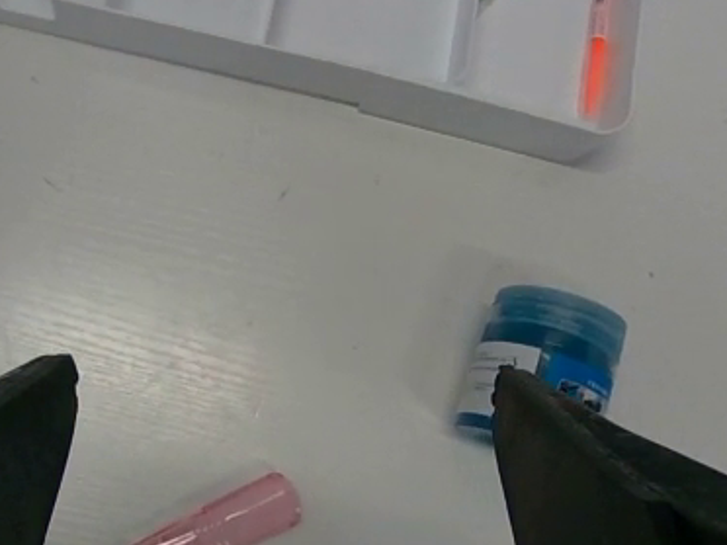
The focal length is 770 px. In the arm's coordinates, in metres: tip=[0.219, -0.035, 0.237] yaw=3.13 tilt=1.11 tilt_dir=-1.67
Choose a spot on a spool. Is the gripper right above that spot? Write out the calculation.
Spool: pixel (546, 356)
Spot straight below the gripper: (221, 430)
Gap right in the picture ≈ 0.138 m
Gap up in the picture ≈ 0.032 m
Picture right, in the arm's axes = (cos(yaw), sin(yaw)) = (cos(3.13), sin(3.13)) = (-1.000, 0.012)
Picture up, in the arm's axes = (-sin(yaw), cos(yaw)) = (-0.012, -1.000)
Move = gap right × picture right + gap up × picture up = 0.138 × (-1.000, 0.012) + 0.032 × (-0.012, -1.000) = (-0.138, -0.030) m
Target = tip + move = (0.219, -0.035) + (-0.138, -0.030) = (0.081, -0.065) m
Distance to move = √((-0.138)² + (-0.030)²) = 0.141 m
Lined up (within 0.02 m)? 0.141 ≥ 0.02, so no
